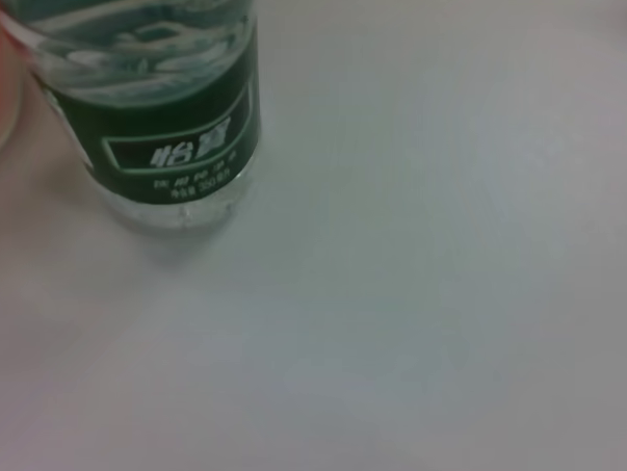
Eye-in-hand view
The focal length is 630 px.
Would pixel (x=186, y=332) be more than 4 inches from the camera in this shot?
yes

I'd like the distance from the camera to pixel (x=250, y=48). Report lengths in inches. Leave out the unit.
6

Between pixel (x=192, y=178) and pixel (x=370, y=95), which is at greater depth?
pixel (x=370, y=95)

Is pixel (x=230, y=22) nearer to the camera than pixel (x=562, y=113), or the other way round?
pixel (x=230, y=22)

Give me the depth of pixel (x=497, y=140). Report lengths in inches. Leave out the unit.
10

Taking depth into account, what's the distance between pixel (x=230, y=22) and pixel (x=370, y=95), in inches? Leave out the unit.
4

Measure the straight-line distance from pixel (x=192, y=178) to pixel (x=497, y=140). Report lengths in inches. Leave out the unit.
5

